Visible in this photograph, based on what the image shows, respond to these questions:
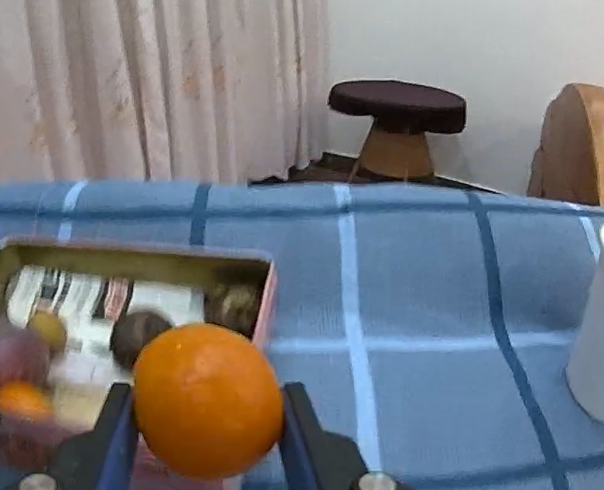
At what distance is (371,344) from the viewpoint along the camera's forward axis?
29.4 centimetres

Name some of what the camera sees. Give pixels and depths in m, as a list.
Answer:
- orange (208, 403): 0.096 m
- blue checked cloth (450, 368): 0.277 m

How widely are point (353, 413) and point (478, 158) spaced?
94.47 inches

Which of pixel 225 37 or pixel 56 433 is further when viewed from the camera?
pixel 225 37

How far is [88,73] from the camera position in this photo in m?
1.25

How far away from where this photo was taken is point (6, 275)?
0.982 feet

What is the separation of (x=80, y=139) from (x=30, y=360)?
1.27 meters

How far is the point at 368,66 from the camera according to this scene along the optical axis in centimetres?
242.0

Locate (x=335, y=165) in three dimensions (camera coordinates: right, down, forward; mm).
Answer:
(193, -445, 2634)

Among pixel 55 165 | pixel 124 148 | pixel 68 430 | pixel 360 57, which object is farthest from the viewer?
pixel 360 57

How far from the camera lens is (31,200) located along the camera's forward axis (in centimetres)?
34.2

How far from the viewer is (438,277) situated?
32.1cm

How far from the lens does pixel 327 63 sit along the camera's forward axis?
8.111ft

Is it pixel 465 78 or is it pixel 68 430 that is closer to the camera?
pixel 68 430

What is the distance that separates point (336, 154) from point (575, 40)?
1518mm

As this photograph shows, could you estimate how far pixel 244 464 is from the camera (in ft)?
0.33

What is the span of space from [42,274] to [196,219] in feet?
0.40

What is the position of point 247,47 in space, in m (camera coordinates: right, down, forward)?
(-0.205, -0.865, 1.942)
